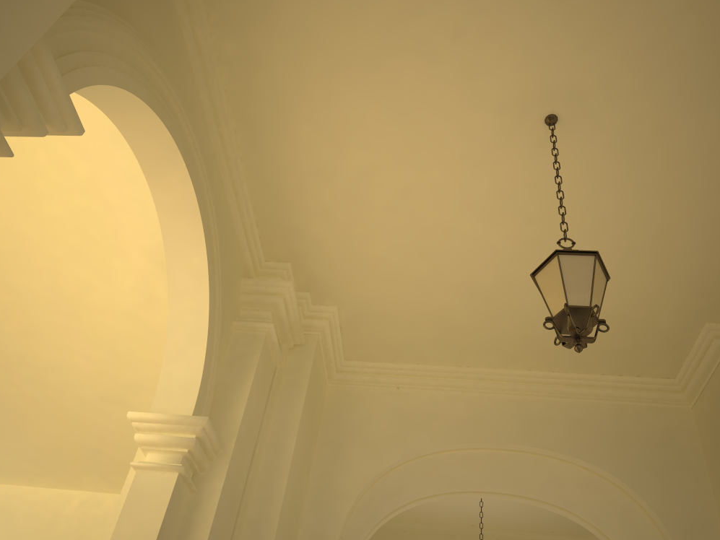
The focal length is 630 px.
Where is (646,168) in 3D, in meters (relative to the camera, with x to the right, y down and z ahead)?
(2.51, -0.87, 5.73)

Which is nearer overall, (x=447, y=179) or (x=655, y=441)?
(x=447, y=179)

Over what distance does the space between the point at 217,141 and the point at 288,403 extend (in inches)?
107

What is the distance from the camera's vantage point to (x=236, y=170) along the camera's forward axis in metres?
6.19

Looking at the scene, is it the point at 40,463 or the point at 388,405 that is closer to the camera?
the point at 388,405

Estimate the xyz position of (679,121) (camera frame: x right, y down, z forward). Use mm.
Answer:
(2611, -1194, 5415)

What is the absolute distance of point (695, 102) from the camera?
5.30 meters

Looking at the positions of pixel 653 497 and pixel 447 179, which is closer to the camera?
pixel 447 179

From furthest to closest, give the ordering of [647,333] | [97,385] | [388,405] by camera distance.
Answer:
[97,385], [388,405], [647,333]

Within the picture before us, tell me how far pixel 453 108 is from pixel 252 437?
3.48m

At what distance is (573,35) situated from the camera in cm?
508

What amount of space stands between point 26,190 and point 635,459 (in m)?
7.31

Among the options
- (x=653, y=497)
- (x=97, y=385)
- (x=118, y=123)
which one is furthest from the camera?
(x=97, y=385)

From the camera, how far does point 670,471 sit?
684 centimetres

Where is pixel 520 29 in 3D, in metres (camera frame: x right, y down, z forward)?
(1.21, -1.79, 5.10)

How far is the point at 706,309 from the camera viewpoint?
6.73 metres

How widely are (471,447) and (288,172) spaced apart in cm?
378

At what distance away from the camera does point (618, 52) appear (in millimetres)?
5117

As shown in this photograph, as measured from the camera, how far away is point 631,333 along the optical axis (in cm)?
711

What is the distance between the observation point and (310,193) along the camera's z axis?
6.36 metres

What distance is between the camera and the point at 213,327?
5.67m

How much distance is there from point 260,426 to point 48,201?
11.0 ft

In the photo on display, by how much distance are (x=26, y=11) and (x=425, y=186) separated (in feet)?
12.9
